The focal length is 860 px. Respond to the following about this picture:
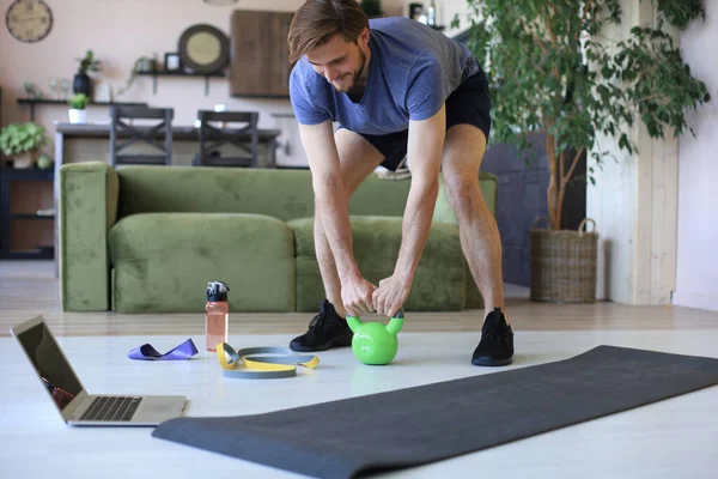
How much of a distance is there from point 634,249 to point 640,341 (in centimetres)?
167

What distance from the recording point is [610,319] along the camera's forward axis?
11.9ft

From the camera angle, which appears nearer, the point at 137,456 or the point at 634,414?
the point at 137,456

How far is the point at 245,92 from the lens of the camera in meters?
8.60

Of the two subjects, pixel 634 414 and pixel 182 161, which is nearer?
pixel 634 414

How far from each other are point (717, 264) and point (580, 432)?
2.84m

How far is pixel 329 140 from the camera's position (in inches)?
87.2

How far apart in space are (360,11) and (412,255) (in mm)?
585

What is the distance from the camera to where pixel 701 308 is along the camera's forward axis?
4.17 metres

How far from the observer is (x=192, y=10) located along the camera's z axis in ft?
28.9

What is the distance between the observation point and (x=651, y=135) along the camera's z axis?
164 inches

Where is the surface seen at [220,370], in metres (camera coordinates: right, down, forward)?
(-0.35, 0.33, 2.14)

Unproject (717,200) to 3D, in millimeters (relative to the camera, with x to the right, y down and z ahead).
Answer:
(1697, -184, 4055)

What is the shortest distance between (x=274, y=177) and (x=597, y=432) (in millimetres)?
2933

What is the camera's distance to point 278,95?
8617 millimetres

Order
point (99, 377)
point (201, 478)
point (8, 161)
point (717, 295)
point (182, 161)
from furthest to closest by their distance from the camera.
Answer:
point (8, 161) > point (182, 161) > point (717, 295) > point (99, 377) > point (201, 478)

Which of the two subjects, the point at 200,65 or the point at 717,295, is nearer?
the point at 717,295

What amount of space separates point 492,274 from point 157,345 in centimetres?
102

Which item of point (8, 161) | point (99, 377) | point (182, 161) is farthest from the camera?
point (8, 161)

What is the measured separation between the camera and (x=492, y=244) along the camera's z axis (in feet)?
7.86

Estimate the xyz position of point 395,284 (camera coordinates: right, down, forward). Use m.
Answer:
(0.09, 0.11, 2.04)

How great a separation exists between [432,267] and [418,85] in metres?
1.93

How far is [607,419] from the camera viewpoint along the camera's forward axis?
1658 millimetres
